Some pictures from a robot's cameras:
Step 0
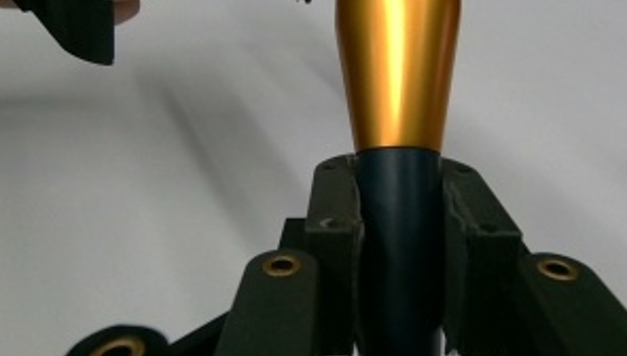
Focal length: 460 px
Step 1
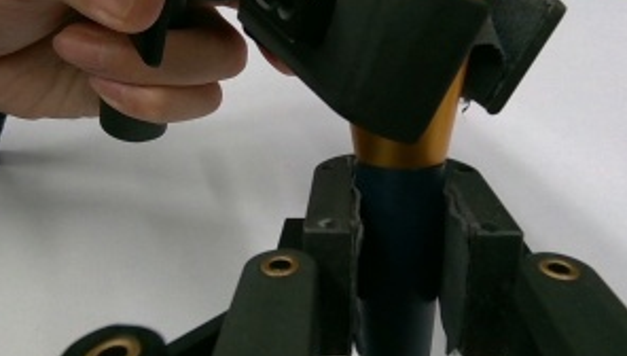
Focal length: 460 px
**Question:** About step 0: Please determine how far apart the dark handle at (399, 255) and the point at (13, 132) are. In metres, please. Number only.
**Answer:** 0.302

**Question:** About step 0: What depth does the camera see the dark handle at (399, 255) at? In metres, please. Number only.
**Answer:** 0.078

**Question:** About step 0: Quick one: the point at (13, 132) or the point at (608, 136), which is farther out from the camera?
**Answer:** point at (13, 132)

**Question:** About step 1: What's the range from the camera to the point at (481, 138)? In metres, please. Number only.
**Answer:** 0.256

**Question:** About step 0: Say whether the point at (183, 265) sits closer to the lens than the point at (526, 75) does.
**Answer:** yes

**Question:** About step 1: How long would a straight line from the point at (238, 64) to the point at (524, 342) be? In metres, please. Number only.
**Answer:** 0.126

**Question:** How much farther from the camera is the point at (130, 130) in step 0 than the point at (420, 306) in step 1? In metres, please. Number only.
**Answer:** 0.208

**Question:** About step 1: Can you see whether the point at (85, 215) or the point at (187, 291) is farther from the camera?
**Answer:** point at (85, 215)

